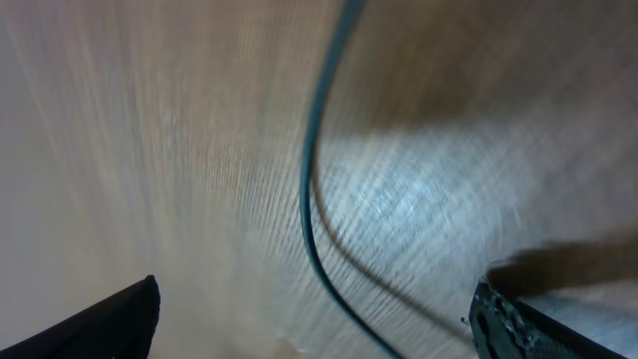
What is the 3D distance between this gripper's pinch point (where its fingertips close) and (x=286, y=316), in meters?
0.10

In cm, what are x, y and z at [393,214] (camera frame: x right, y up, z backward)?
(2.5, -1.2, -10.6)

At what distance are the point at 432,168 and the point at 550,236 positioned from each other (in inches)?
1.28

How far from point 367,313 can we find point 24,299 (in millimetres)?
571

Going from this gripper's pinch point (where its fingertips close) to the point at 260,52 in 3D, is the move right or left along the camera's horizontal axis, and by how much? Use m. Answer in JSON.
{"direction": "left", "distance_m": 0.019}

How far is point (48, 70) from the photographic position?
0.915 ft

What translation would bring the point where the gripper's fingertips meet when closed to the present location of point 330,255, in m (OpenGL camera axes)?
(0.006, 0.002, -0.041)

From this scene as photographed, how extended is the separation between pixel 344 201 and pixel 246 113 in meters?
0.05

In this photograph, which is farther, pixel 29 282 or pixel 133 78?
pixel 29 282

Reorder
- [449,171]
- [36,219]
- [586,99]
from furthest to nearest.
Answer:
[36,219]
[449,171]
[586,99]

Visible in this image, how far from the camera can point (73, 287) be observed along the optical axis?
0.53m

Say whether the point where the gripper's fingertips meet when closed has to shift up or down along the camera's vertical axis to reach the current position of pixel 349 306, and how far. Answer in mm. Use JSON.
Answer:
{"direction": "down", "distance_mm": 22}

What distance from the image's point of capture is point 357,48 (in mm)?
90

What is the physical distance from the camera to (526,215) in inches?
3.13

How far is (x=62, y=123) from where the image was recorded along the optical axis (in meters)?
0.32

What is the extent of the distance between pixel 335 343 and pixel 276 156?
0.10 m

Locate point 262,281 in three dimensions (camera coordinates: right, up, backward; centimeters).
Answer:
(-3.1, -6.0, -18.7)

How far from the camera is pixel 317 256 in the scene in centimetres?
14.2

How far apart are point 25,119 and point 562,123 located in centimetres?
47.0

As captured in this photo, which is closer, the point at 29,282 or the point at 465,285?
the point at 465,285

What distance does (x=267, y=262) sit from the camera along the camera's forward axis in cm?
17.3

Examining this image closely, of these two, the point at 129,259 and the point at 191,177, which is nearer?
the point at 191,177

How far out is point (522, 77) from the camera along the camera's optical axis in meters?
0.07

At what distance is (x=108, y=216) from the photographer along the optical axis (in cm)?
36.8

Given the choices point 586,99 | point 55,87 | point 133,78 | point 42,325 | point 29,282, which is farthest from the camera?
point 42,325

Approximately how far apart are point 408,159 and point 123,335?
8.7cm

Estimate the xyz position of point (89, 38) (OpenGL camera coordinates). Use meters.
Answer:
(-0.141, 0.087, -0.199)
